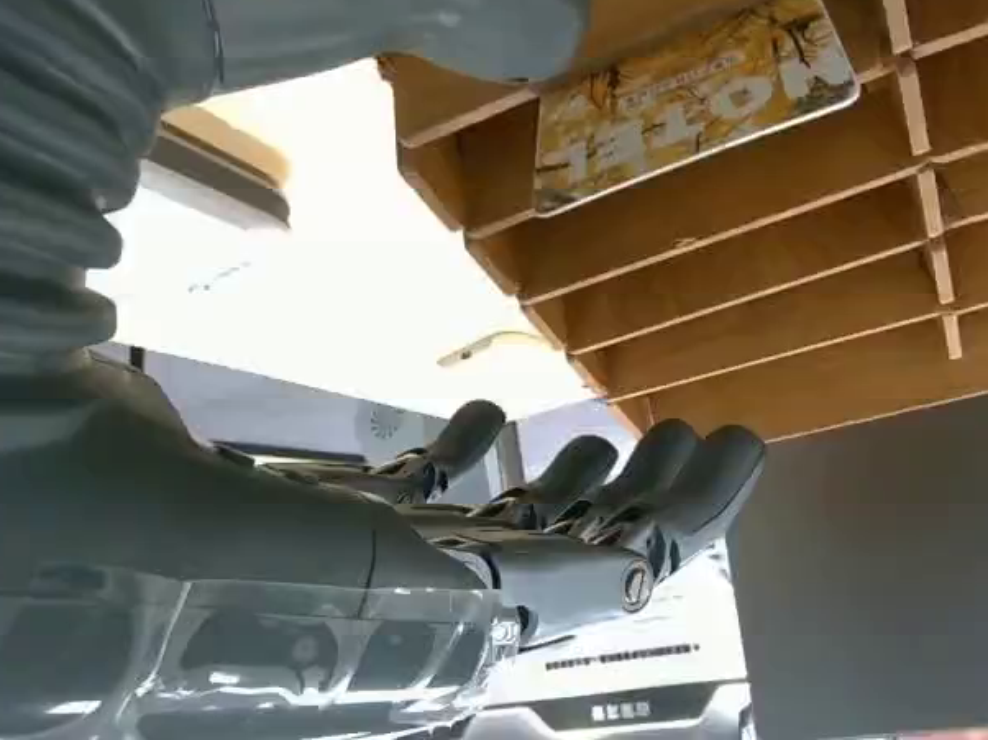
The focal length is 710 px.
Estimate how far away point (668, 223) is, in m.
0.175
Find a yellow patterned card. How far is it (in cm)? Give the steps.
Pixel: (695, 91)
Endpoints: (535, 154), (841, 39)
Apparent span = √((841 - 535)² + (154 - 39)²) = 327 px
Real span ≈ 5.4 cm
Distance from the camera = focal length · real span / apparent span = 710 · 5.4 / 327 = 11.7 cm
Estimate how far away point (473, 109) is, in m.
0.142
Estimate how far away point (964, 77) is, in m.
0.154
